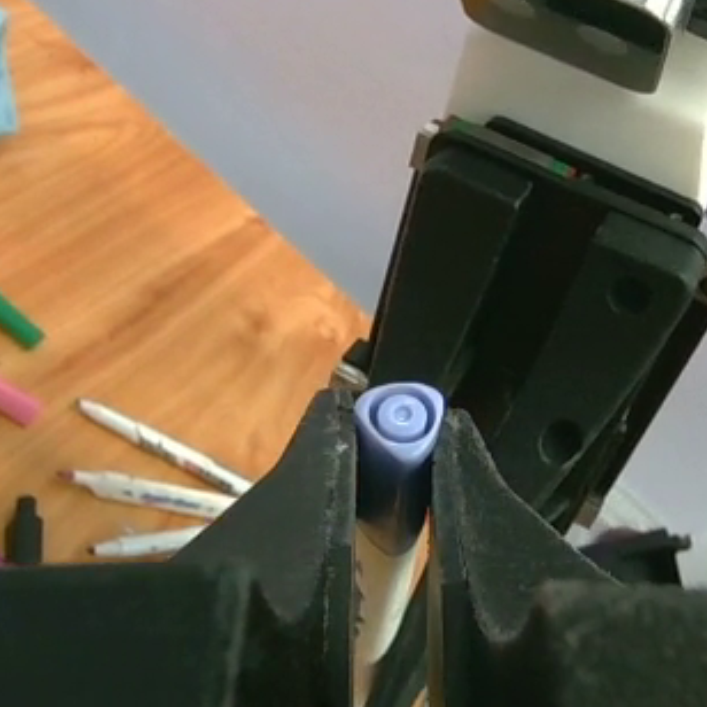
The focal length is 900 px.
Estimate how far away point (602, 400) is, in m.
0.177
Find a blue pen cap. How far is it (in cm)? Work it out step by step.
Pixel: (400, 414)
Opposite edges: (399, 384), (399, 552)
Size in the image = 552 - 384 = 168 px
Real size: about 2.5 cm
Depth = focal length * real size / size in the image = 900 * 2.5 / 168 = 13.4 cm
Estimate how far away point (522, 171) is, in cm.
17.8
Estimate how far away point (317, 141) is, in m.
0.693
